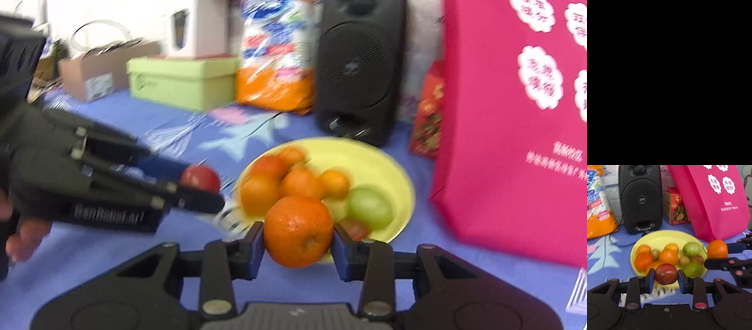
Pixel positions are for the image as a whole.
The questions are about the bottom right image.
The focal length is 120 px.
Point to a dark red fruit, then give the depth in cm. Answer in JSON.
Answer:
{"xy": [666, 276], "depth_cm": 13.8}

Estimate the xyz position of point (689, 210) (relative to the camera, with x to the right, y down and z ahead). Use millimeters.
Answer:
(69, -124, 379)

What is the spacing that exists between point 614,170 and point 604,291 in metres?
0.46

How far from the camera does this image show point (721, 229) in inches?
14.32

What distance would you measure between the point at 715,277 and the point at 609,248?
1.025 ft

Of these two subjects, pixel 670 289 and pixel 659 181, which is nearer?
pixel 670 289

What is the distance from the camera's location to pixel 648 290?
0.10m

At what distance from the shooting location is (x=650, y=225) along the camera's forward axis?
403mm

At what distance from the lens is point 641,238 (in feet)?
1.12

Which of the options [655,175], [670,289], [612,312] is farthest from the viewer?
[655,175]

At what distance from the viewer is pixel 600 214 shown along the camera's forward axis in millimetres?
340

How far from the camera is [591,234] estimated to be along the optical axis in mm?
338

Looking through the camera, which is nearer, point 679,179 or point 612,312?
point 612,312

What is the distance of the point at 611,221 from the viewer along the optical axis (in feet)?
1.22

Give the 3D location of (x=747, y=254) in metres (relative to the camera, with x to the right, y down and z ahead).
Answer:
(0.275, 0.026, 0.342)

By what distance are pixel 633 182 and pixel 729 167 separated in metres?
0.44

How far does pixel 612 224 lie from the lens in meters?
0.38

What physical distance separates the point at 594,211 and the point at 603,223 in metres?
0.06
